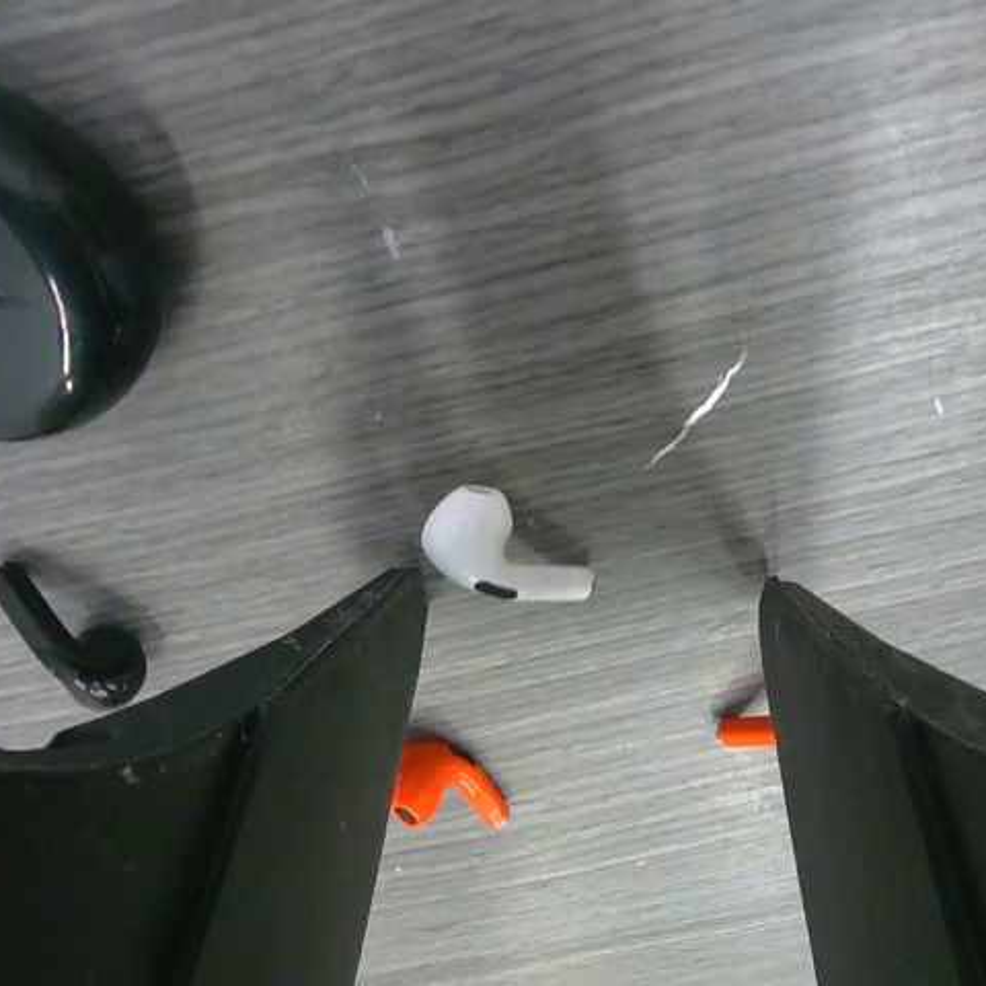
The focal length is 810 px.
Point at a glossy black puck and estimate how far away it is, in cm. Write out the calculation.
Location: (25, 257)
Edges: (55, 120), (55, 432)
Apparent size = 432 - 120 = 312 px
Real size ~ 4.1 cm
Distance = focal length * real size / apparent size = 810 * 4.1 / 312 = 10.6 cm
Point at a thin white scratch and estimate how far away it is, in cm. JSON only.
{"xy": [701, 409], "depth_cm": 13.6}
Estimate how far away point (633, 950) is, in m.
0.21
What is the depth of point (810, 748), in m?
0.11
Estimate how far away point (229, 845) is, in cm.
7.1
